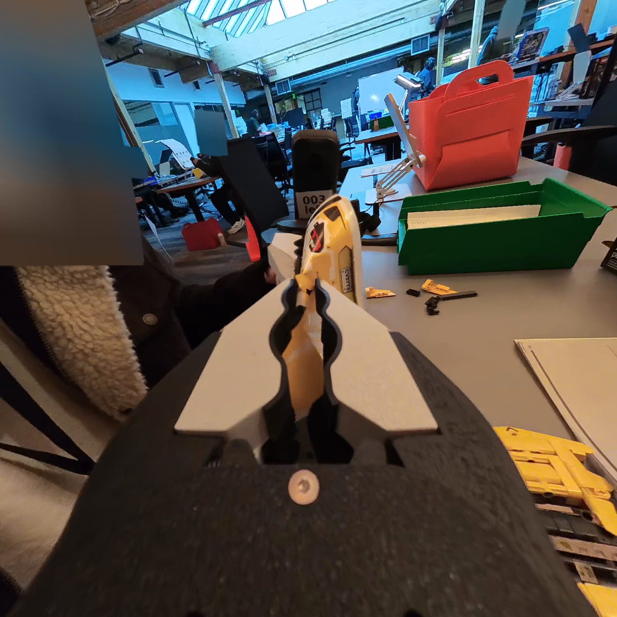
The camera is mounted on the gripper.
Q: What's the camera's distance to pixel x=573, y=519 (cm)?
A: 17.3
Q: Need to know how much deeper pixel x=275, y=212 is than pixel x=478, y=419. Report lengths in cm.
A: 119.6
Q: camera-to-pixel x=182, y=151 minus camera-to-pixel x=576, y=491 (cm)?
A: 332.5
Q: Which has the larger distance to the camera, pixel x=286, y=147 or pixel x=592, y=319?
A: pixel x=286, y=147
Q: how far apart pixel x=182, y=151 and pixel x=576, y=491
Report lengths in cm.
A: 444.8
Q: So how far is pixel x=286, y=147 from pixel x=275, y=212 (cm)?
A: 439.4
